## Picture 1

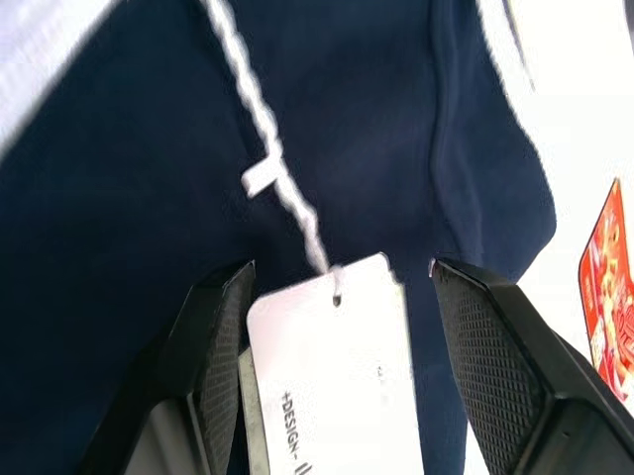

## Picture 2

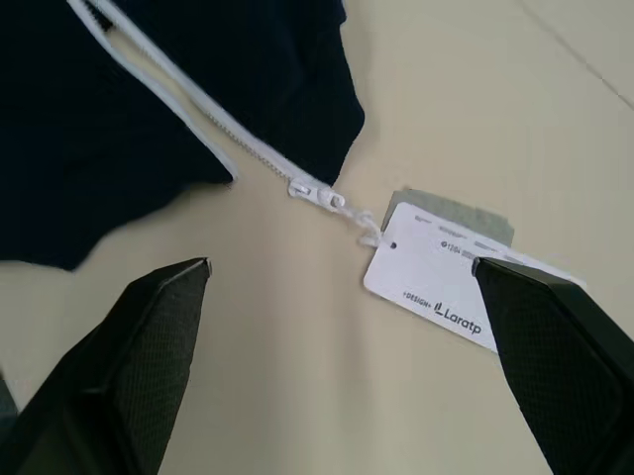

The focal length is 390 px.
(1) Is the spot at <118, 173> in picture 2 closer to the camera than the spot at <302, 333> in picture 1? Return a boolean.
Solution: False
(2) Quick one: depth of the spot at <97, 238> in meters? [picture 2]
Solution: 0.203
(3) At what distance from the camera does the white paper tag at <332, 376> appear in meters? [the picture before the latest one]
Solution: 0.105
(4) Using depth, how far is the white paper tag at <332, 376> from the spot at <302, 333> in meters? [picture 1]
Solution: 0.017
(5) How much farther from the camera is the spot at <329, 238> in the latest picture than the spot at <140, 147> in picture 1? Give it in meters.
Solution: 0.120
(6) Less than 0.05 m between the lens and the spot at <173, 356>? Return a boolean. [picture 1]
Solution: False
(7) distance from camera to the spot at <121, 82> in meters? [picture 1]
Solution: 0.088
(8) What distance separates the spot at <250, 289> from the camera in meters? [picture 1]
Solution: 0.099
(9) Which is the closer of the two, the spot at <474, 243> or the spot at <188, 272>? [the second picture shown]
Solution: spot at <188, 272>
